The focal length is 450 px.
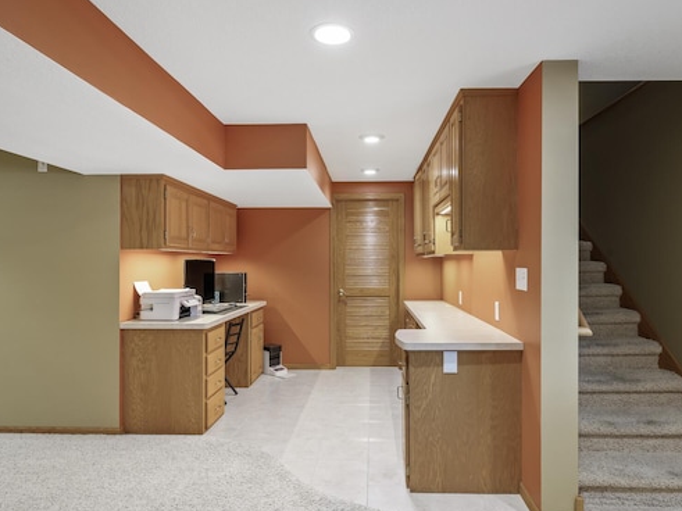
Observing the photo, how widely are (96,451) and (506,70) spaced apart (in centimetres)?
372

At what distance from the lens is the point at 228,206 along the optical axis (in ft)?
18.0

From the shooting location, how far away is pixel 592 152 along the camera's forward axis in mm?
4399

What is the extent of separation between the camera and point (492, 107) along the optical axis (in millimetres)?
2648

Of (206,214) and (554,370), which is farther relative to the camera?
(206,214)

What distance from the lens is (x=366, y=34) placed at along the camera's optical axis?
2034 mm

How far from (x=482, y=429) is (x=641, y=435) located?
3.21ft

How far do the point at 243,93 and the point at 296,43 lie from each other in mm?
745

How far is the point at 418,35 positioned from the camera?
6.69ft

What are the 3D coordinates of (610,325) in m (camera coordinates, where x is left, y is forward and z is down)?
(-2.12, 3.38, 0.55)

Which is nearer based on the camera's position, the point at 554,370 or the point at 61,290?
the point at 554,370

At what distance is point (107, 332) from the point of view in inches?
147

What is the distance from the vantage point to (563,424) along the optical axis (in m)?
2.21

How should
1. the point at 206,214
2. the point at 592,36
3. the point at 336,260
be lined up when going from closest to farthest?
the point at 592,36 → the point at 206,214 → the point at 336,260

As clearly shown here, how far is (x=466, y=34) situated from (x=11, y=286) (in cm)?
390

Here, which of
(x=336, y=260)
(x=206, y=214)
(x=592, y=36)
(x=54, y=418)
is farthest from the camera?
(x=336, y=260)

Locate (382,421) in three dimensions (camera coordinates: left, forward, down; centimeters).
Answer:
(-36, 380, 144)

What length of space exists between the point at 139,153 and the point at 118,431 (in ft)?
7.29

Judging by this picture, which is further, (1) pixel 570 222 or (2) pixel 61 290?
(2) pixel 61 290

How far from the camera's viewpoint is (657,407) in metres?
2.79

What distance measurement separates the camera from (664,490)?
90.6 inches

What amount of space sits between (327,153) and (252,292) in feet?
7.80

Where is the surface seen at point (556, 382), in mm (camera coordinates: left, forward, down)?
(-1115, 2228, 659)
